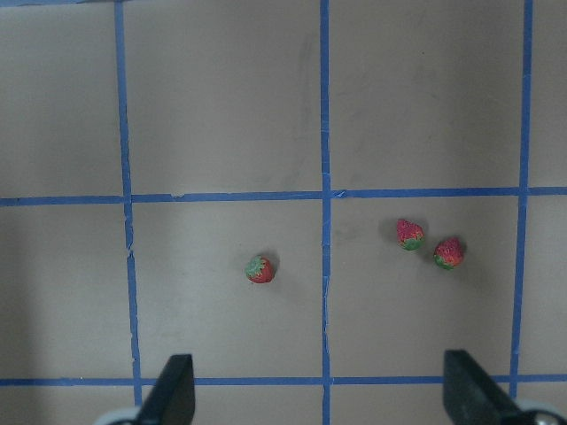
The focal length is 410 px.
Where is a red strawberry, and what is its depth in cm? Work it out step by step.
Position in the image: (447, 256)
Endpoints: (435, 260), (462, 249)
Apparent span = sqrt((462 - 435)^2 + (260 - 249)^2) = 29 px
True span ≈ 3.2 cm
Depth = focal length * true span / apparent span = 410 * 3.2 / 29 = 45.2 cm
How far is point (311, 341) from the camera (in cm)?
51.4
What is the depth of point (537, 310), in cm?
50.3
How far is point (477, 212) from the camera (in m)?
0.492
